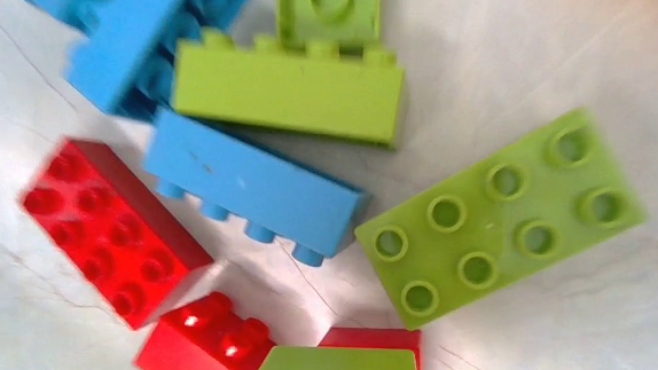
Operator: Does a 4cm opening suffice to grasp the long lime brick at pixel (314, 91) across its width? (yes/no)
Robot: Yes
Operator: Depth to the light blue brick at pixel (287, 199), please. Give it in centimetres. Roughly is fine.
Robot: Its depth is about 12cm.
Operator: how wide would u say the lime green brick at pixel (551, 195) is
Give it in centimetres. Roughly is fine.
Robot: Approximately 3cm.
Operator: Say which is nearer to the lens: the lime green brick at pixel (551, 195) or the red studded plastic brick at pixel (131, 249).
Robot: Going with the lime green brick.
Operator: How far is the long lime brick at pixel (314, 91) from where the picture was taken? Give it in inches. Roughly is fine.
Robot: The depth is 5in.
